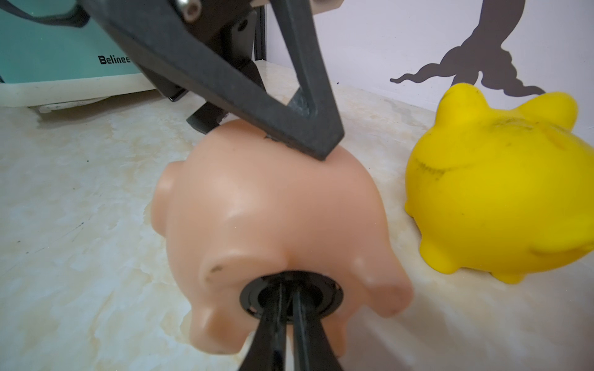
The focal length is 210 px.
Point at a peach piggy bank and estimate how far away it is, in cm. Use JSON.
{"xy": [258, 210], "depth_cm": 7.4}
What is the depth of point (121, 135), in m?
0.30
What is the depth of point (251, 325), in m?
0.10
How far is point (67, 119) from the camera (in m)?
0.33
